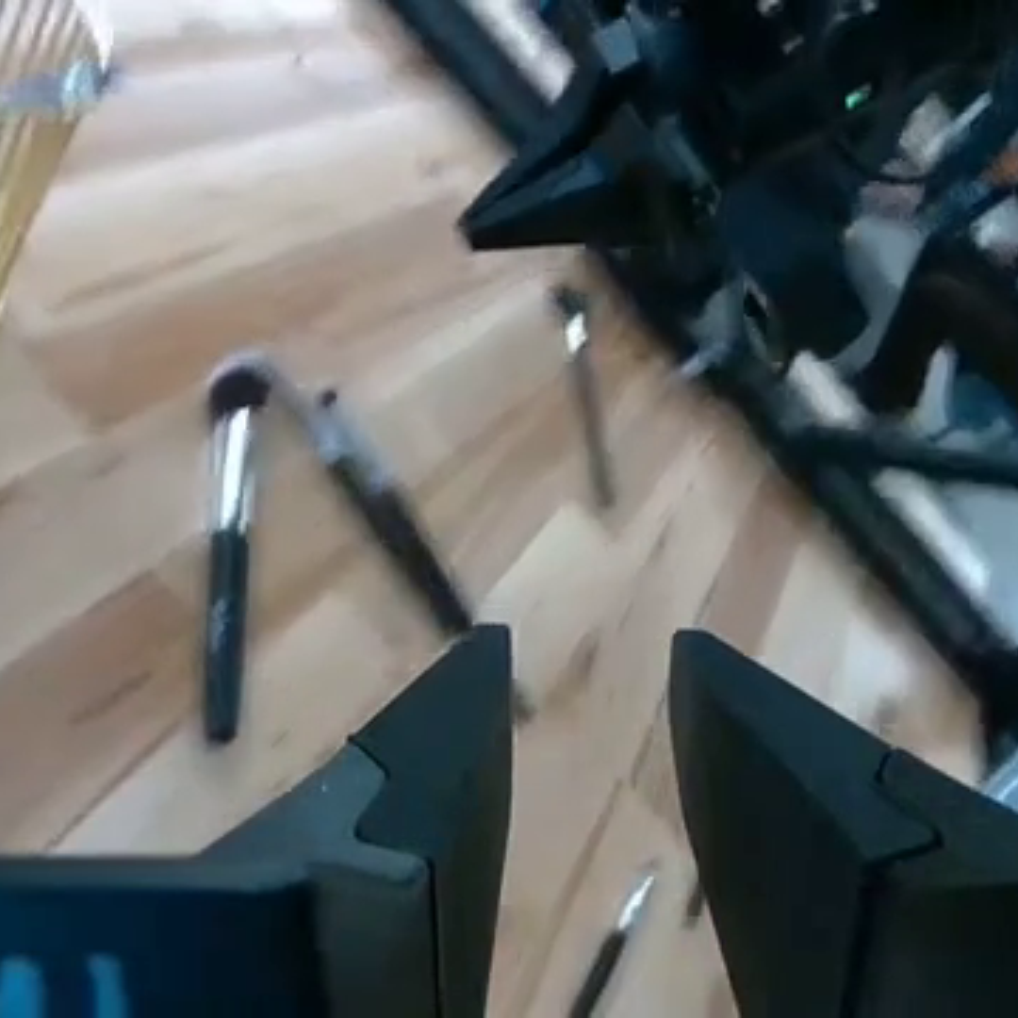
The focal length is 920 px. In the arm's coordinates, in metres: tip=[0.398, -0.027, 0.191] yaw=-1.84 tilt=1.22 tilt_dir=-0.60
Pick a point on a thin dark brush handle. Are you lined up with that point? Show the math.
Thin dark brush handle: at (224, 632)
Going straight down, the gripper lands at: (44, 1005)
Gap right in the image ≈ 0.013 m
Gap up in the image ≈ 0.104 m
Image right, in the arm's axes = (cos(yaw), sin(yaw)) = (cos(-1.84), sin(-1.84)) = (-0.266, -0.964)
Image up, in the arm's axes = (-sin(yaw), cos(yaw)) = (0.964, -0.266)
Move = gap right × image right + gap up × image up = 0.013 × (-0.266, -0.964) + 0.104 × (0.964, -0.266) = (0.097, -0.040) m
Target = tip + move = (0.398, -0.027) + (0.097, -0.040) = (0.495, -0.067) m
Distance to move = √(0.097² + (-0.040)²) = 0.105 m
Lined up (within 0.02 m)? 0.105 ≥ 0.02, so no
